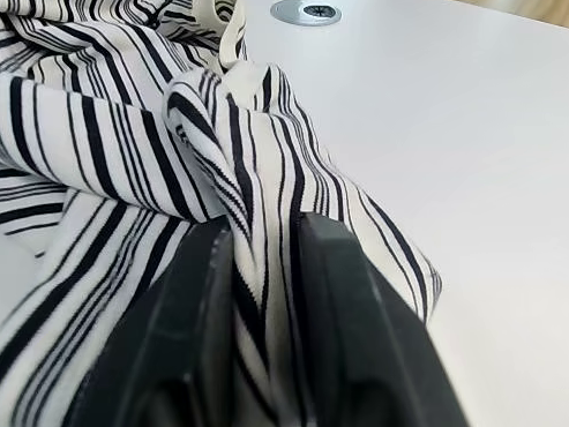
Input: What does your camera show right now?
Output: Dark gripper fingers are pinching a white or cream fabric with black stripes over a white table.
Input: I'd like the distance from the camera to the point at x=107, y=119. In mm, please. No need to be exact. Answer in JSON.
Output: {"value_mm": 119}
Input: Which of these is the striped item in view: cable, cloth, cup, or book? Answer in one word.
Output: Cloth
Input: Please give distance of the point at x=107, y=119 from the spot at x=169, y=269. In mm, please. No need to be exact. Answer in JSON.
Output: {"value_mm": 79}
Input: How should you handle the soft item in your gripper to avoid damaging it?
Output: Keep a firm but gentle pinch on the fabric and lift it slowly without yanking.
